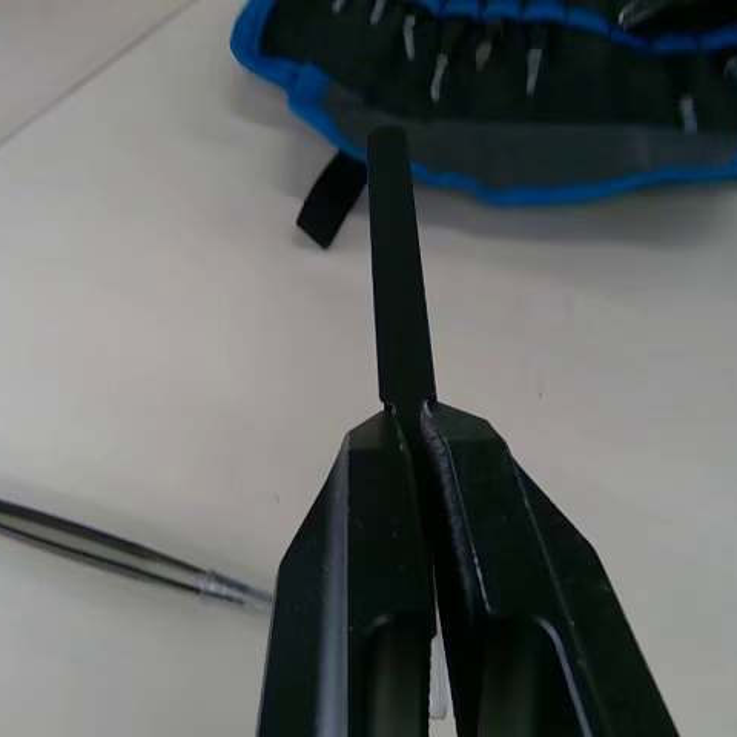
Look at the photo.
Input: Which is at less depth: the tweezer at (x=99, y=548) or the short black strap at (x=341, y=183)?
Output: the tweezer
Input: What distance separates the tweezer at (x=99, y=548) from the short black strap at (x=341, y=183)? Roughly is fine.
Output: 0.14 m
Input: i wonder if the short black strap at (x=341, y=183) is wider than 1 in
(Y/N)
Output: N
